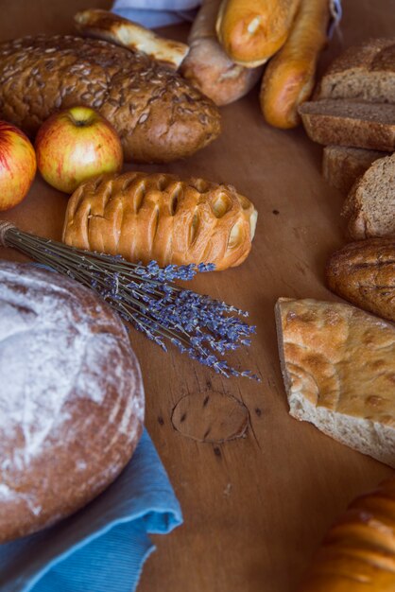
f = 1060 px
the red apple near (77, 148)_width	7.0 centimetres
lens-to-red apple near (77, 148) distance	87.7 centimetres
